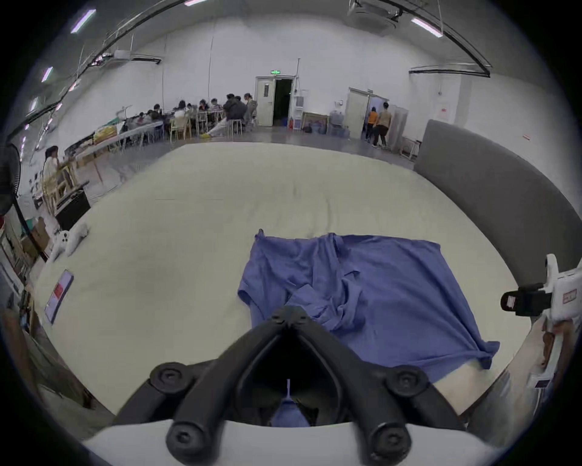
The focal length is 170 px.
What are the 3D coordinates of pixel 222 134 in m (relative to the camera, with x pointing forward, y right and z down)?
(3.987, -1.873, -2.731)

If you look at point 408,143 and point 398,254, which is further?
point 408,143

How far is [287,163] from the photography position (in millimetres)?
809

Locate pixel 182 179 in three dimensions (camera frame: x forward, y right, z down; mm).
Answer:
(608, -457, -229)

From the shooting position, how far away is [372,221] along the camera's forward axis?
48.0 centimetres

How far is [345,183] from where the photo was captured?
687 millimetres

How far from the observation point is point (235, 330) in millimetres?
226

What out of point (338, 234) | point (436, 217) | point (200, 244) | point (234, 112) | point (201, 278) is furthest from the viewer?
point (234, 112)

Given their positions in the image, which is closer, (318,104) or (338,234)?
(338,234)

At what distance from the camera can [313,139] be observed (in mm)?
4632

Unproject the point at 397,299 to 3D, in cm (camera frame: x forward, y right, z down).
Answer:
(27.8, 20.7, 12.8)

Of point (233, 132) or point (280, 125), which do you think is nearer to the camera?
point (233, 132)

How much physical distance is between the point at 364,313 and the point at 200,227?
0.403 m

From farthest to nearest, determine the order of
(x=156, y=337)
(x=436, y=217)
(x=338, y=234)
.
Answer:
1. (x=436, y=217)
2. (x=338, y=234)
3. (x=156, y=337)

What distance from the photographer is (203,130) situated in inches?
169.31

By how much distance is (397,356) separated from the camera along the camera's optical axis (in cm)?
19.7

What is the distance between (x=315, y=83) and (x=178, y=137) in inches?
205.70

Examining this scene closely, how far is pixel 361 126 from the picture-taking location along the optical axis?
584.8 centimetres

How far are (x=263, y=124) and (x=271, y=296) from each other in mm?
7457

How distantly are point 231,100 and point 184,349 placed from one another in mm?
5066

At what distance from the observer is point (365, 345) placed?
8.51 inches

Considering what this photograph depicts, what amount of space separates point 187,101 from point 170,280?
27.956 feet

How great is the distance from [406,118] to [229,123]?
606.1cm
